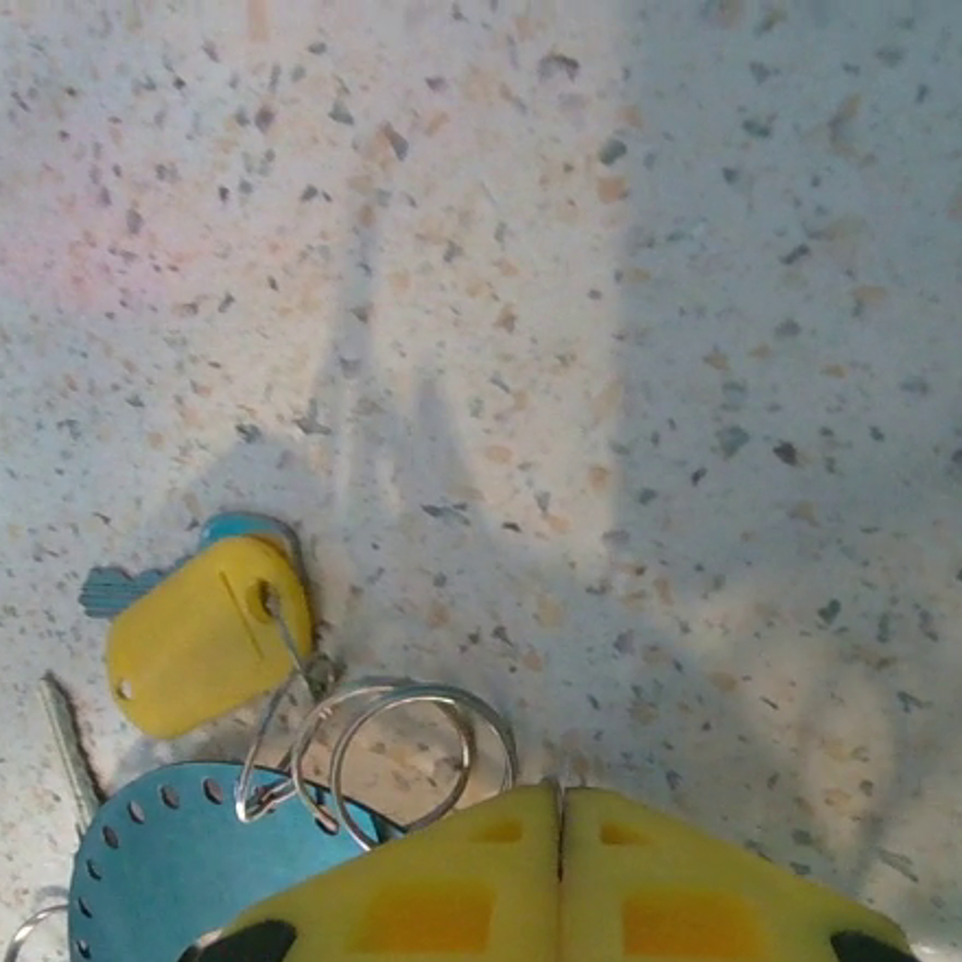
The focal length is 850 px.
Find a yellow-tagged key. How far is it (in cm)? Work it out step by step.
Location: (193, 650)
Edges: (165, 579), (251, 698)
Size in pixels = √((251 - 165)² + (698 - 579)²) = 147 px
Actual size ≈ 2.2 cm
Depth = focal length × actual size / size in pixels = 850 × 2.2 / 147 = 12.7 cm
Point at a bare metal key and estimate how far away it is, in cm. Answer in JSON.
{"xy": [53, 694], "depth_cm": 15.6}
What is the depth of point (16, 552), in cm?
15.3
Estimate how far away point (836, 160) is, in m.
0.077
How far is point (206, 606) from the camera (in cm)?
12.3
